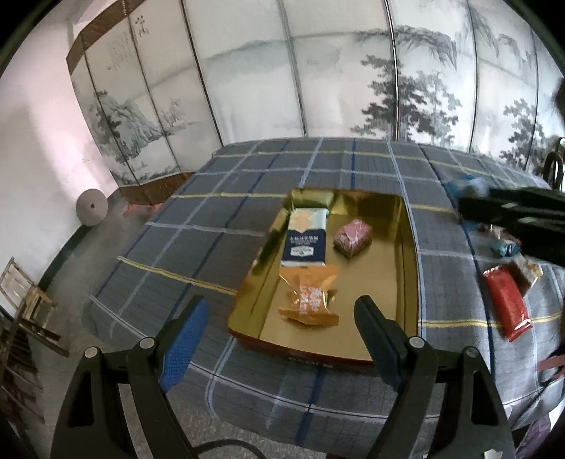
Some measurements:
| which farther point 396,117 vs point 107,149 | point 107,149 |
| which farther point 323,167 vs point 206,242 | point 323,167 |
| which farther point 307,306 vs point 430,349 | point 307,306 |
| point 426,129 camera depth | 81.6 centimetres |
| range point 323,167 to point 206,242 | 30.5 centimetres |
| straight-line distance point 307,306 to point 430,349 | 15.3 centimetres |
